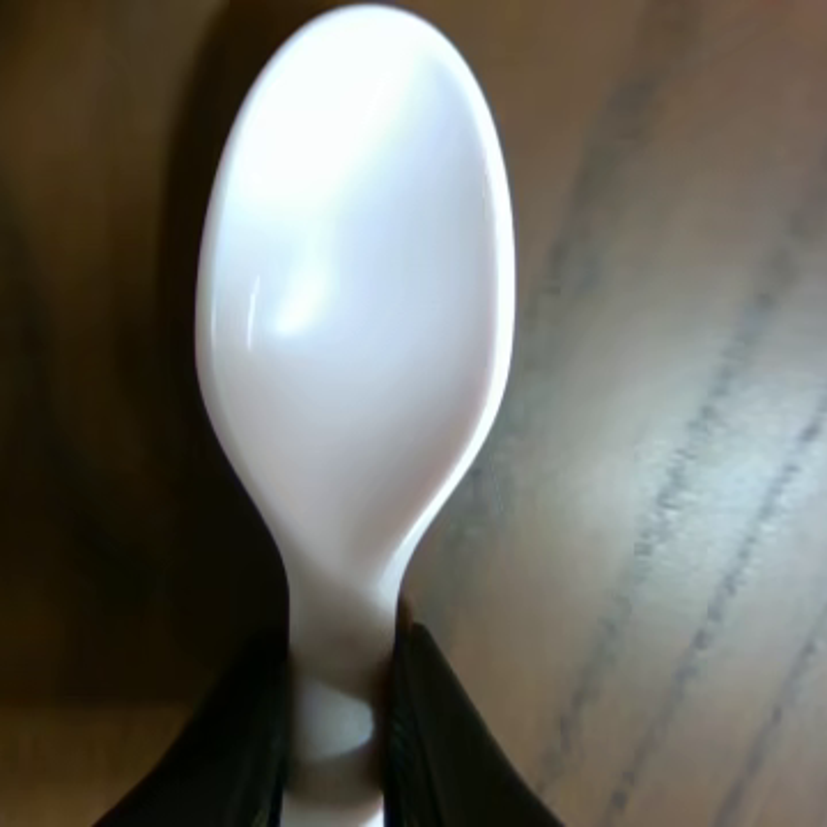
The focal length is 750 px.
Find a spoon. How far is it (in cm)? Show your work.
Position in the image: (357, 237)
Edges: (210, 415), (495, 415)
Apparent size = 495 − 210 = 285 px
Real size ≈ 3.1 cm
Distance from the camera = focal length × real size / apparent size = 750 × 3.1 / 285 = 8.2 cm
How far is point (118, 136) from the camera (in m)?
0.079
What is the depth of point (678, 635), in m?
0.096
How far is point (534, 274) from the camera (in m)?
0.083
